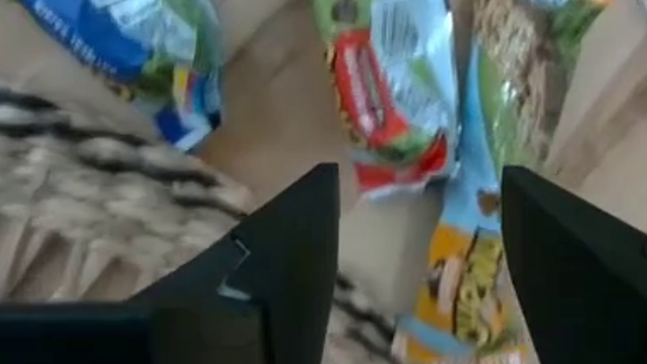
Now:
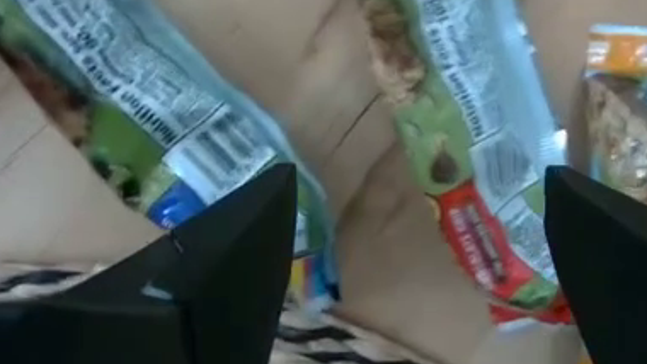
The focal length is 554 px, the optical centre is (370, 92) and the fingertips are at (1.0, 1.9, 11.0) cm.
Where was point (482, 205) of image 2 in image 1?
[374, 57]
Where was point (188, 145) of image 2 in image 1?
out of view
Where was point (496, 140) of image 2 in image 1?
[394, 3]
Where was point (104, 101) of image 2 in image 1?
out of view
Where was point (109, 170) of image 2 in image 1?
out of view
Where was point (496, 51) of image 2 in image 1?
out of view
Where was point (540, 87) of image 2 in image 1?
out of view
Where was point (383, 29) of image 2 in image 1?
out of view
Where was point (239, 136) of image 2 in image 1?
out of view
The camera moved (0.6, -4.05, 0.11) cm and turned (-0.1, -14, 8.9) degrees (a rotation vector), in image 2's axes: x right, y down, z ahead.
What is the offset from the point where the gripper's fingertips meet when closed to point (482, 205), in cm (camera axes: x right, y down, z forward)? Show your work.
Same point in image 1: (374, 57)
Lens distortion: small
Without the rotation = (374, 57) rotated by (0.1, 14, -8.9) degrees = (506, 44)
Shift in y = 44 - 205 = -161 px
Pixels from centre = 44 - 92 = -48 px
Depth = (focal length · move down - pixels from centre · move ahead) / shift = (554 · (-4.05) - (-48) · 0.11) / (-161) = (-2243.7 - (-5.28)) / (-161) = -2238.42 / (-161) = 13.9 cm
Right of the camera = (x - centre x) · depth / focal length = (482 - 370) · 13.9 / 554 = 2.8 cm
Down from the camera = (y - centre y) · depth / focal length = (205 - 92) · 13.9 / 554 = 2.8 cm
From the fingertips = (right, down, depth) - fingertips = (2.8, 2.8, 13.9) - (1.0, 1.9, 11.0) = (1.8, 0.9, 2.9) cm
Between the fingers? no
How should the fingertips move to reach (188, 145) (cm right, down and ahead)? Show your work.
Same point in image 1: out of view, so can't triangulate
Estimated depth ≈ 13.2 cm
Right of the camera = (x - centre x) · depth / focal length = (188 - 370) · 13.2 / 554 = -4.3 cm
Down from the camera = (y - centre y) · depth / focal length = (145 - 92) · 13.2 / 554 = 1.3 cm
From the fingertips = (right, down, depth) - fingertips = (-4.3, 1.3, 13.2) - (1.0, 1.9, 11.0) = (-5.3, -0.6, 2.2) cm
Between the fingers? no
